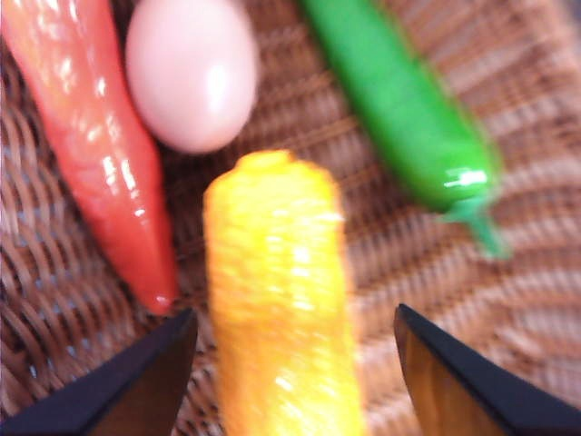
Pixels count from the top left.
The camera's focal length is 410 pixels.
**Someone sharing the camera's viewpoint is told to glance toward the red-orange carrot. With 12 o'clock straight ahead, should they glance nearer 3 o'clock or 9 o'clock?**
9 o'clock.

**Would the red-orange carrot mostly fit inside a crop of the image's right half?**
No.

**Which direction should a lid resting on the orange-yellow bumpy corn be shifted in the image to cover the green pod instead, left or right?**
Right.

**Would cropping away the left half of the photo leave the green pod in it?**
Yes.

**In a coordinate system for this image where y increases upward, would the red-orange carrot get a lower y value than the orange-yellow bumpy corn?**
No.

